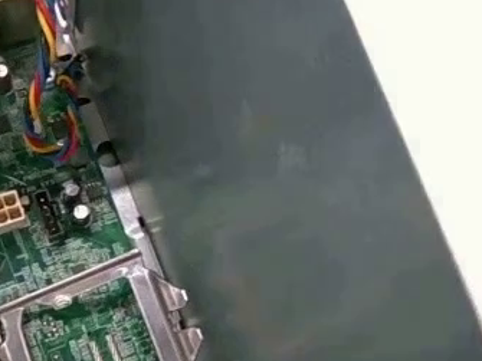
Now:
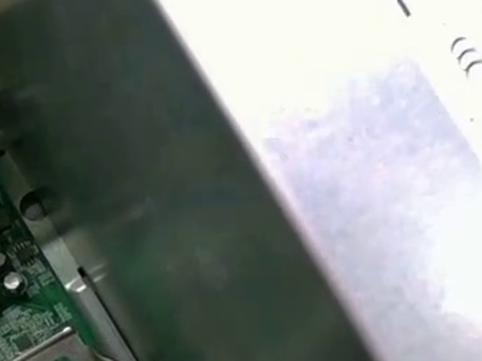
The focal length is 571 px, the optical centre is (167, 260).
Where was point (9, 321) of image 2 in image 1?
[70, 250]
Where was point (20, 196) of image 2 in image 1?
[98, 142]
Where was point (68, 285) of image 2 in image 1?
[128, 229]
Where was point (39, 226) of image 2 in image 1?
[110, 172]
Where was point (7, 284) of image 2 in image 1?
[77, 213]
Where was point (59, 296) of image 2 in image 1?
[118, 237]
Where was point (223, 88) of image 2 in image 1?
out of view
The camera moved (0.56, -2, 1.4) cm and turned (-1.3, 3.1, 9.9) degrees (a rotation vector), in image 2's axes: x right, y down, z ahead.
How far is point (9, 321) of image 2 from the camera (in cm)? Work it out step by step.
Same point in image 1: (70, 250)
Lens distortion: small
With the camera's turn undone = (70, 250) rotated by (1.3, -3.1, -9.9) degrees = (37, 257)
Disparity in y = 257 - 321 = -64 px
Pixels from centre = 257 - 260 = -3 px
Depth = (focal length × move down - pixels from centre × move ahead) / disparity = (571 × (-2) - (-3) × 1.4) / (-64) = (-1142 - (-4.2)) / (-64) = -1137.8 / (-64) = 17.8 cm
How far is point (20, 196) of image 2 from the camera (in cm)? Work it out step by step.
Same point in image 1: (98, 142)
Lens distortion: small
With the camera's turn undone = (98, 142) rotated by (1.3, -3.1, -9.9) degrees = (45, 144)
Disparity in y = 144 - 196 = -52 px
Pixels from centre = 144 - 260 = -116 px
Depth = (focal length × move down - pixels from centre × move ahead) / disparity = (571 × (-2) - (-116) × 1.4) / (-52) = (-1142 - (-162.4)) / (-52) = -979.6 / (-52) = 18.8 cm
